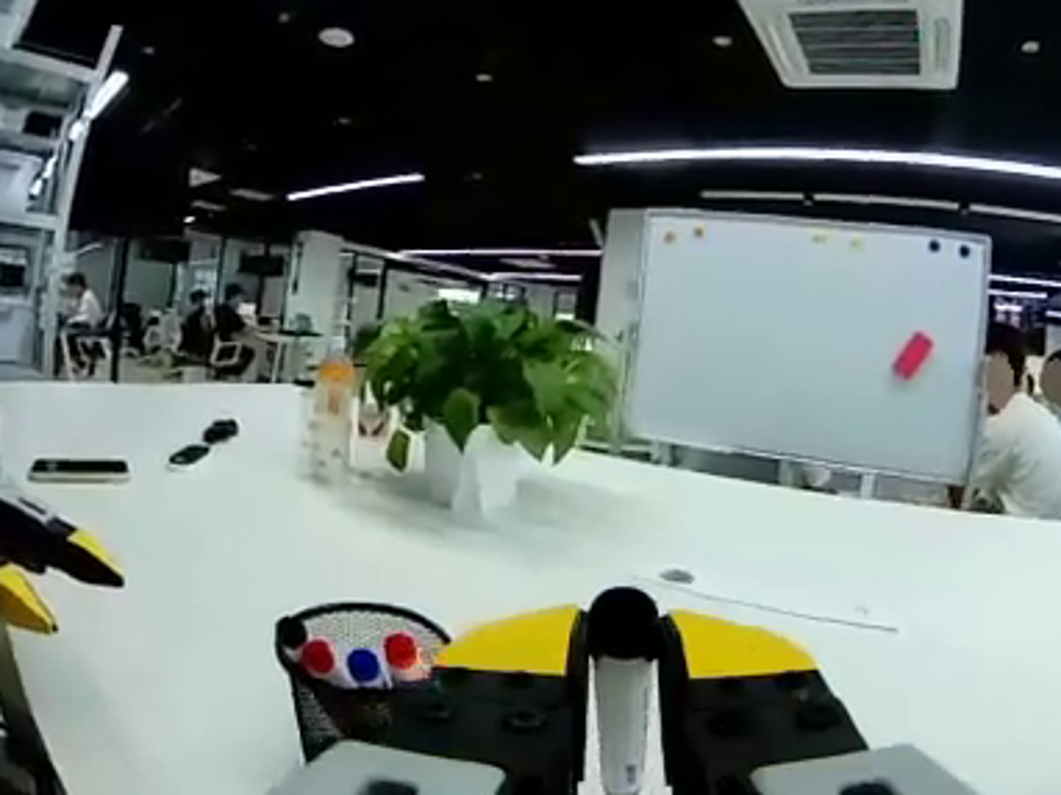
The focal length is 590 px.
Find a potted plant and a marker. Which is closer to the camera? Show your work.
Potted plant: at (493, 365), depth ≈ 74.6 cm
Marker: at (623, 615), depth ≈ 11.4 cm
Comparison: 11.4 < 74.6
Closer to the camera: marker
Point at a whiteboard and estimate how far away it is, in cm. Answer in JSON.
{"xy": [776, 323], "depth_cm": 139.8}
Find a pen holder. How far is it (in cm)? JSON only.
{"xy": [331, 712], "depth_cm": 20.4}
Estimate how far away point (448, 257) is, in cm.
515.9
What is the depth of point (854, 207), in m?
4.64
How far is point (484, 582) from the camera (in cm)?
55.7
